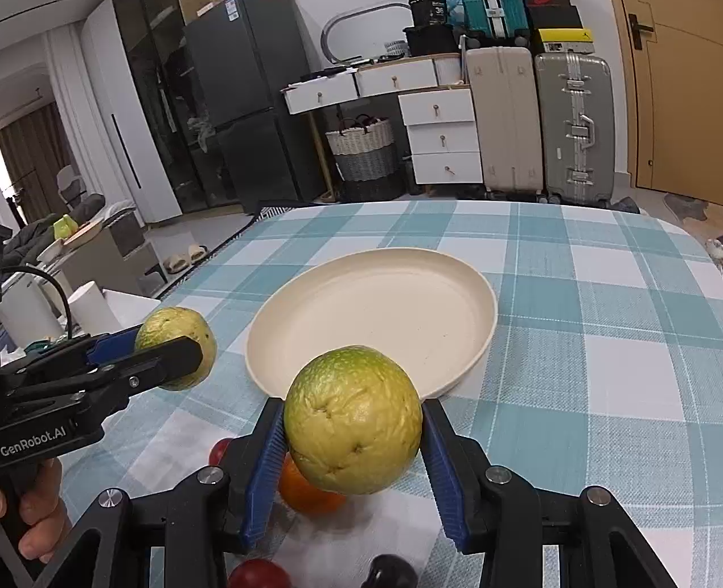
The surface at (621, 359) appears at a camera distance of 20.0 centimetres.
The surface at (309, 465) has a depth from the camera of 9.3 centimetres.
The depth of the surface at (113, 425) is 26.1 centimetres.
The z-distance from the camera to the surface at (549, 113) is 123.0 centimetres.
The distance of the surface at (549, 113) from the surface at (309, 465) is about 165.8 centimetres.
